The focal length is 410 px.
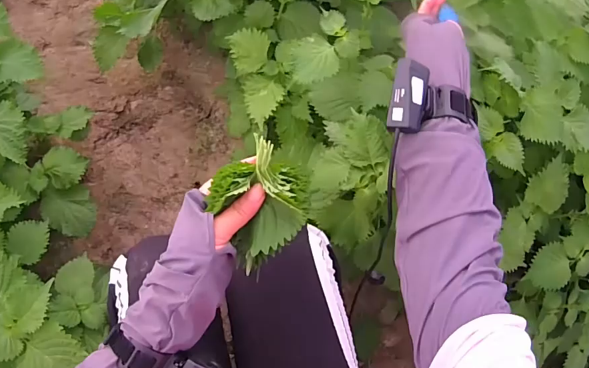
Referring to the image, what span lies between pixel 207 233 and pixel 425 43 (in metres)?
0.31

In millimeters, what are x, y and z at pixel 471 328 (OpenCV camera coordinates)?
(134, 108, 271)

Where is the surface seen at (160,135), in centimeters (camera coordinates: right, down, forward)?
(-30.7, -11.1, 90.8)

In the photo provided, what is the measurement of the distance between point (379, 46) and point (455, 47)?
0.694ft

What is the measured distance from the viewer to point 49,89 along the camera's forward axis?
883 millimetres

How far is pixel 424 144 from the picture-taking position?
15.48 inches

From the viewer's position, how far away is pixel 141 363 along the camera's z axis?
0.32 m

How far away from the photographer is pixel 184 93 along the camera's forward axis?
3.060ft

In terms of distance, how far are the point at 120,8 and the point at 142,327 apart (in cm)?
64.9

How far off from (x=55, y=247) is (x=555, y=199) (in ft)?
3.02

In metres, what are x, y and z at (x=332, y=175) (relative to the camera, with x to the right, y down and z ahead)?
(0.047, -0.010, 0.508)

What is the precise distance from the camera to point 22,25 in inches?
34.63

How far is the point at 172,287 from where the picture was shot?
0.32 m

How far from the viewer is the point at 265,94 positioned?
2.037 ft

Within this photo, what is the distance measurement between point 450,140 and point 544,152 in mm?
365

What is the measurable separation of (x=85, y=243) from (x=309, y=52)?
2.043ft

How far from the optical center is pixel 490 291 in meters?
0.30

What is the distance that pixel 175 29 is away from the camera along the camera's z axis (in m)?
0.94
